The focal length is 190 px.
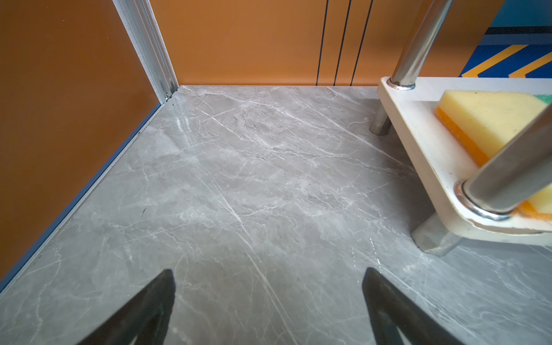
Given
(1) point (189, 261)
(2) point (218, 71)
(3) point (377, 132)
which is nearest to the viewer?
(1) point (189, 261)

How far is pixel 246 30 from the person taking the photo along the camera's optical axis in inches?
14.49

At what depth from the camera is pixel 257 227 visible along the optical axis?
0.193 metres

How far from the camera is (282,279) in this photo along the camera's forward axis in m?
0.162

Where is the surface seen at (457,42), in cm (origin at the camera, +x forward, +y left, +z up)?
(34.8, -34.0, 21.3)

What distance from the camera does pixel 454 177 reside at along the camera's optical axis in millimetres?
140

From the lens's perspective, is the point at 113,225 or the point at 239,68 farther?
the point at 239,68

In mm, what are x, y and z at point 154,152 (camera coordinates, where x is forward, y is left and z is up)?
(275, 162, 22)

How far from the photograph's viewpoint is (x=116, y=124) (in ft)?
1.047

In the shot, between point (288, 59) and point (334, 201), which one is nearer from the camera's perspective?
point (334, 201)

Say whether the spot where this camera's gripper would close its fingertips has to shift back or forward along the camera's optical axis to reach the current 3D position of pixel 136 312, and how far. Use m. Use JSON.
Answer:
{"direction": "back", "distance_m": 0.025}

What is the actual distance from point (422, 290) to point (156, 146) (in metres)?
0.336

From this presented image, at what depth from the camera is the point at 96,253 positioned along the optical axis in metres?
0.183

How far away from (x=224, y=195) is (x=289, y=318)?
12.7 centimetres

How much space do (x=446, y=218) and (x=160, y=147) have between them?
32.2cm

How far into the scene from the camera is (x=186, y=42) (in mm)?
393

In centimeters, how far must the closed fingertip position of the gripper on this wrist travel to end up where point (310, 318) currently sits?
8.0

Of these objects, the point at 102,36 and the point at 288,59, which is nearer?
the point at 102,36

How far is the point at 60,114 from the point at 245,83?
309mm

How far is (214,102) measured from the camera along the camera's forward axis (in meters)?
0.358

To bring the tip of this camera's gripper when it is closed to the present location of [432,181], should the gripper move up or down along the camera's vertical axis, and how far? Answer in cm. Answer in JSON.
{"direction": "up", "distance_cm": 4.2}

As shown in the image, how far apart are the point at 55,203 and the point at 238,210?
223 mm

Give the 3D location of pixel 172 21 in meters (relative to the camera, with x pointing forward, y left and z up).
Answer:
(0.370, 0.183, 0.264)

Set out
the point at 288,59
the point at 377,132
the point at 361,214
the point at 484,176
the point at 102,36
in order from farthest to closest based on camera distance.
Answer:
1. the point at 288,59
2. the point at 102,36
3. the point at 377,132
4. the point at 361,214
5. the point at 484,176

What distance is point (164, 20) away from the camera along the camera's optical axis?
0.369 m

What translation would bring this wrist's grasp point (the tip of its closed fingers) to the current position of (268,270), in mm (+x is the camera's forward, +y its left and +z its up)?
(73, -1, -31)

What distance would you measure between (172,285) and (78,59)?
1.110 ft
